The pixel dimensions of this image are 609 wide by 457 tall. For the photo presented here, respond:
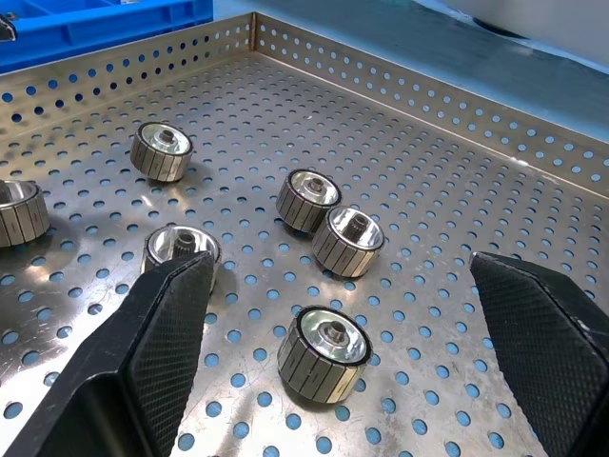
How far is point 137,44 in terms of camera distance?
296 millimetres

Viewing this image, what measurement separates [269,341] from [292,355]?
0.095 feet

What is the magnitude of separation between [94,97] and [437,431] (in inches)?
12.44

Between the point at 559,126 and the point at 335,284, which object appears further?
the point at 559,126

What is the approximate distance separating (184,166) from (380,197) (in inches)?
5.31

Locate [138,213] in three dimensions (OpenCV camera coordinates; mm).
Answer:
(-96, -10, 225)

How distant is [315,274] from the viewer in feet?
0.695

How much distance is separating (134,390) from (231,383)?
0.111 metres

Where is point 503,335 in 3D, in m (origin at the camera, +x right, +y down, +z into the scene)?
(0.047, 0.024, 0.087)

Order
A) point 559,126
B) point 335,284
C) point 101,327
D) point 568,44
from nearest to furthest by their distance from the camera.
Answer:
point 101,327, point 335,284, point 559,126, point 568,44

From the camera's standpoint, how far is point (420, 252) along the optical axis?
234 mm

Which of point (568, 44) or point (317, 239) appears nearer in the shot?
point (317, 239)

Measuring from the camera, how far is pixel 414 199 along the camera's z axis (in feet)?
0.888

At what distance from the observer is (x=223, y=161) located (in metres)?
0.271

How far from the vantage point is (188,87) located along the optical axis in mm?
337

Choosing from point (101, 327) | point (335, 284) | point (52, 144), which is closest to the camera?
point (101, 327)

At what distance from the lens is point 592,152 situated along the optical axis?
30.1 centimetres

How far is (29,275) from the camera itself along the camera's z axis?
185 mm

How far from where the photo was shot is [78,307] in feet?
0.582

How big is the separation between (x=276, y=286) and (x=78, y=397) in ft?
0.491

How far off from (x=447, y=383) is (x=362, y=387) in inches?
1.63

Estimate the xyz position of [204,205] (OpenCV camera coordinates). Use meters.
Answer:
(-0.060, -0.016, 0.238)

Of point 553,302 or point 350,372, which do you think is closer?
point 553,302
